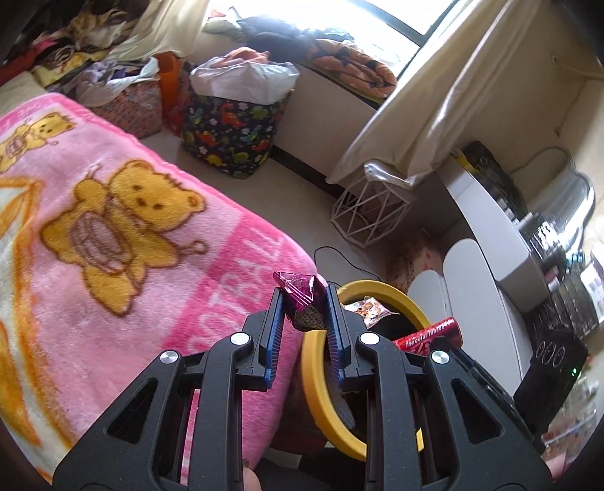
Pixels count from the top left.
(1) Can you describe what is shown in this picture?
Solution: A black two-fingered gripper holds a shiny purple wrapper near a yellow-rimmed bin in a cluttered bedroom, beside a bed with a pink bear-print blanket.
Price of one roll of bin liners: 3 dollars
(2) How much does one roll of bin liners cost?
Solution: One roll of bin liners costs 3 dollars.
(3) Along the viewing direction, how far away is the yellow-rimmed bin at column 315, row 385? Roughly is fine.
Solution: 8 in.
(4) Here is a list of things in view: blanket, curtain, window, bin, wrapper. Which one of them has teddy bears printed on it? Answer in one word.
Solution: Blanket
